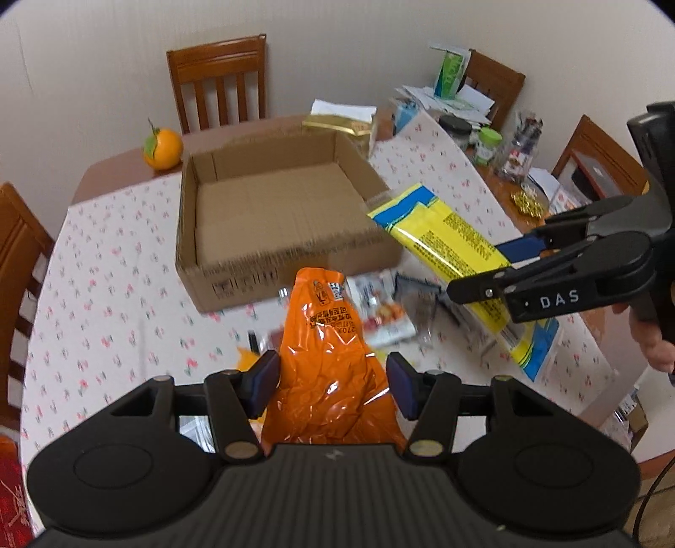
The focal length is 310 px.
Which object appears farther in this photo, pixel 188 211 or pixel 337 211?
pixel 337 211

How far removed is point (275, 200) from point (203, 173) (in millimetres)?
136

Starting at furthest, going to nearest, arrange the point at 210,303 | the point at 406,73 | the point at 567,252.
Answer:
the point at 406,73
the point at 210,303
the point at 567,252

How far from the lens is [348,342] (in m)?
0.14

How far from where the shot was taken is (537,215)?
0.50 metres

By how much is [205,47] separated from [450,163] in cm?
101.6

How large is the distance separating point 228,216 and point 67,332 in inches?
11.34

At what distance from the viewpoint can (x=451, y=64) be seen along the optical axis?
100.3cm

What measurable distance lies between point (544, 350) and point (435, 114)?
2.587 ft

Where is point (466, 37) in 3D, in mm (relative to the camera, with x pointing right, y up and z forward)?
(675, 1253, 1125)

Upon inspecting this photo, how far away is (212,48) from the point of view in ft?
2.88

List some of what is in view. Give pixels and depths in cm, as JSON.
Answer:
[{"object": "orange snack bag", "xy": [331, 363], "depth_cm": 14.0}]

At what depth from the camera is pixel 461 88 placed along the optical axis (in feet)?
4.10

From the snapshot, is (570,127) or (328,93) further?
(328,93)

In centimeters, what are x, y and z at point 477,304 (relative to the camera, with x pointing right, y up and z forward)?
(9.8, -1.5, 20.0)

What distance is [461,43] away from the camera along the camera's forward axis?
114.8 cm

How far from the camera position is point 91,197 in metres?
0.47

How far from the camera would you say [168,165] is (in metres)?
0.51
